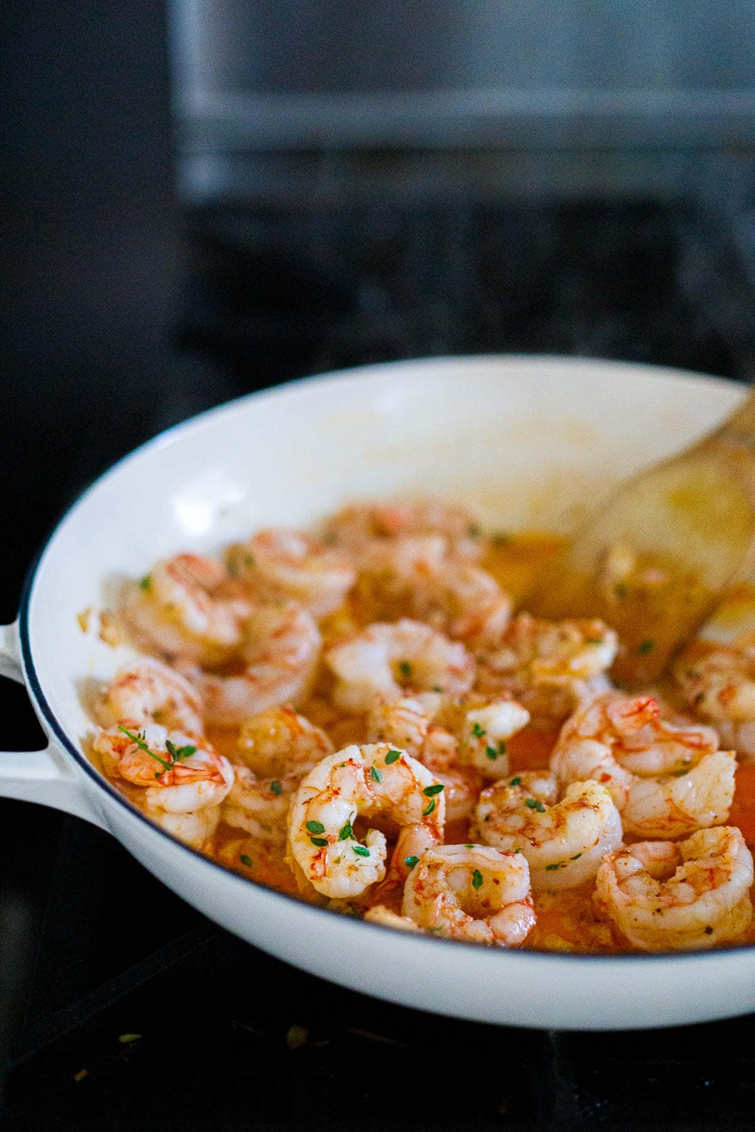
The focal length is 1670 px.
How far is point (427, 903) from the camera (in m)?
0.407
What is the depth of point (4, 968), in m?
0.442
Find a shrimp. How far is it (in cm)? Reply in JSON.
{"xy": [657, 763], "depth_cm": 47.4}
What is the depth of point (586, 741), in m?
0.471
